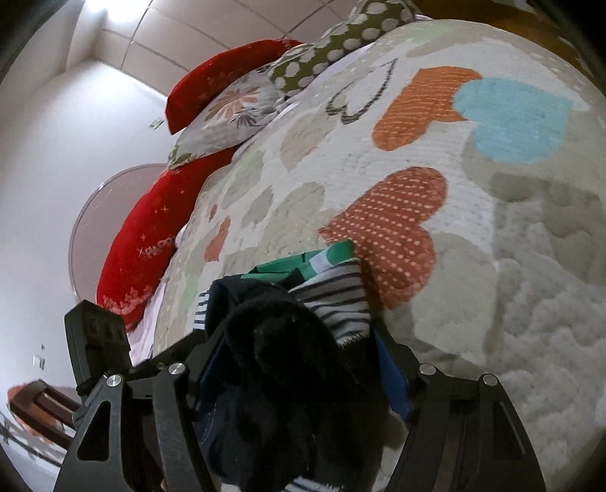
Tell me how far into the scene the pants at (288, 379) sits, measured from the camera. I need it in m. I'd estimate 0.085 m.
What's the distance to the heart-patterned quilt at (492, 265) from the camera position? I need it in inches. Approximately 2.9 in.
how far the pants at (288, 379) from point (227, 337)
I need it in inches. Just about 1.2 in.
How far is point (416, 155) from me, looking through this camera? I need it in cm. Approximately 12.8 cm.
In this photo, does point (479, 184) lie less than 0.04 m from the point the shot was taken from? No.
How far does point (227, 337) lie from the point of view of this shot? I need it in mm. It's roughly 90 mm from the lens.
